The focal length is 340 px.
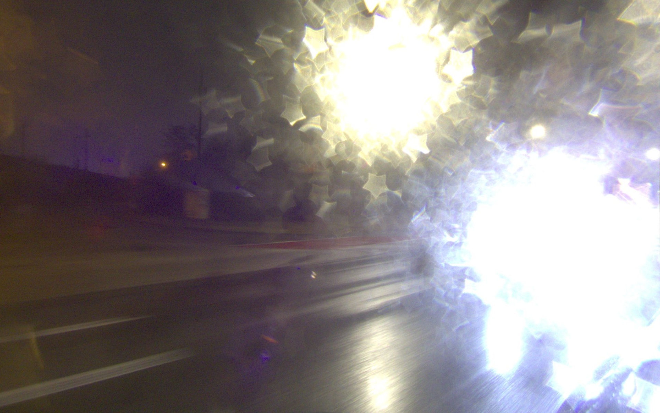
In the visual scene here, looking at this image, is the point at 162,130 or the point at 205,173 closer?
the point at 205,173

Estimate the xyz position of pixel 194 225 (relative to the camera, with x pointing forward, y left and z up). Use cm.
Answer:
(2005, 768, -129)

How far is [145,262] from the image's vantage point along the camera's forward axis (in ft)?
27.7

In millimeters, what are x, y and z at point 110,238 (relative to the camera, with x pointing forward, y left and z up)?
(12942, 8149, -1304)

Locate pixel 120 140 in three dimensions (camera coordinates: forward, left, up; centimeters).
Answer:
(2489, 1499, 438)

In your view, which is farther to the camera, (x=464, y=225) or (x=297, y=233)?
(x=464, y=225)

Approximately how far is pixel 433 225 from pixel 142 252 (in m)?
17.6

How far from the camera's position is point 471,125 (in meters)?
22.6

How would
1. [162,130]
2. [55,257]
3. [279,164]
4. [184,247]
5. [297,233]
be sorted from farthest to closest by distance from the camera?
1. [162,130]
2. [279,164]
3. [297,233]
4. [184,247]
5. [55,257]

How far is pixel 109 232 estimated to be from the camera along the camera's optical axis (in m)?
15.8

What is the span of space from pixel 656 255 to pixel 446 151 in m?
36.8

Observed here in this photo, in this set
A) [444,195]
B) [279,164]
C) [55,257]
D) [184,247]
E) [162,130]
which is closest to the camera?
[55,257]

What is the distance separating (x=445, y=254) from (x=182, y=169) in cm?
2920

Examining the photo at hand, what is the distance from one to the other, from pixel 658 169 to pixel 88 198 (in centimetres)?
9487

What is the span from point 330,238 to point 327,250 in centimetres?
480

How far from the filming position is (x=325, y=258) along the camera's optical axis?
9.47 meters

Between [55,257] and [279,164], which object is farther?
[279,164]

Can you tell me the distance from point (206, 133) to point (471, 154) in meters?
32.1

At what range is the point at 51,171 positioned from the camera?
181ft

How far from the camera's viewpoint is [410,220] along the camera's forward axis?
25544mm

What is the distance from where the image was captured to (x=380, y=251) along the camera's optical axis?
1138 cm

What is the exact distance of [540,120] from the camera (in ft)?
97.1

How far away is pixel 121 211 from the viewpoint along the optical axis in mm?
30011
